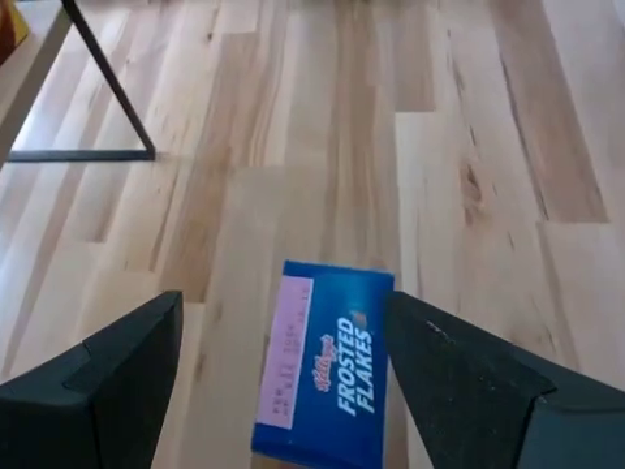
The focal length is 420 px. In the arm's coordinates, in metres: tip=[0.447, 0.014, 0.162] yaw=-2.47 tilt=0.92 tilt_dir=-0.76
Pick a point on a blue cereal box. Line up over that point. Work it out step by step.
Blue cereal box: pixel (318, 429)
Going straight down, the gripper lands at: (304, 361)
Offset right in the image ≈ 0.003 m
Offset up in the image ≈ -0.022 m
Image right, in the arm's axes = (cos(yaw), sin(yaw)) = (cos(-2.47), sin(-2.47)) = (-0.783, -0.622)
Image up, in the arm's axes = (-sin(yaw), cos(yaw)) = (0.622, -0.783)
Move = offset right * image right + offset up * image up = 0.003 * (-0.783, -0.622) + (-0.022) * (0.622, -0.783) = (-0.016, 0.015) m
Target = tip + move = (0.447, 0.014) + (-0.016, 0.015) = (0.431, 0.029) m
Distance to move = sqrt((-0.016)^2 + 0.015^2) = 0.022 m
Already lined up (within 0.02 m)? 0.022 >= 0.02, so no
